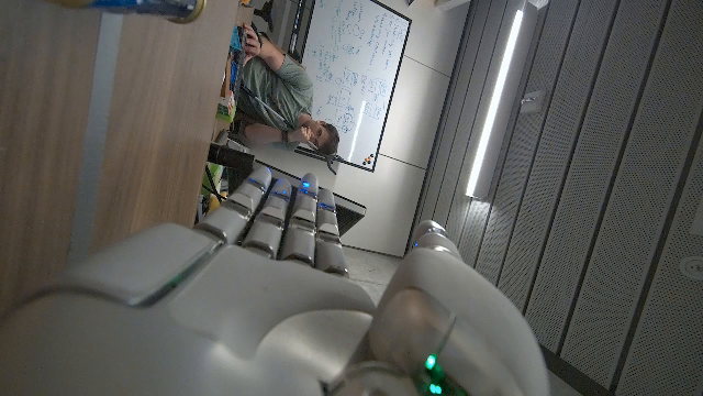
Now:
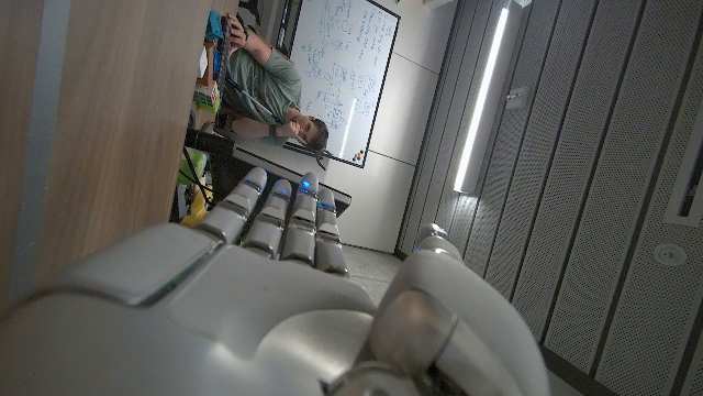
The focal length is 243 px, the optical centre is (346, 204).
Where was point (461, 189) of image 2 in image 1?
[473, 194]
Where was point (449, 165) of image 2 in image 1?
[461, 169]
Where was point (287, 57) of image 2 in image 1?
[298, 63]
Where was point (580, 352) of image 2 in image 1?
[599, 366]
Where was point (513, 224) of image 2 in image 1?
[528, 231]
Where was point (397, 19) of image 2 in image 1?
[408, 22]
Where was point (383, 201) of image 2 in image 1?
[393, 205]
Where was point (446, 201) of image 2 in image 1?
[457, 206]
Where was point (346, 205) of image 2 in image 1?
[361, 215]
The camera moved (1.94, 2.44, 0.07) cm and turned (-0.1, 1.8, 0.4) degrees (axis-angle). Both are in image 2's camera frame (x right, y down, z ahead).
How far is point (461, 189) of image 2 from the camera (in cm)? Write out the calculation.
In image 1: (473, 194)
Lens distortion: small
Without the rotation = (473, 194) rotated by (0.1, -1.8, -0.4) degrees = (463, 193)
Disparity in y = 193 - 189 = 4 px, too small to triangulate
Estimated depth ~ 170.8 cm
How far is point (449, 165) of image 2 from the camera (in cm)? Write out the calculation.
In image 1: (461, 169)
Lens distortion: small
Without the rotation = (461, 169) rotated by (0.1, -1.8, -0.4) degrees = (452, 168)
Disparity in x = 452 - 449 = 3 px, too small to triangulate
Estimated depth ~ 198.3 cm
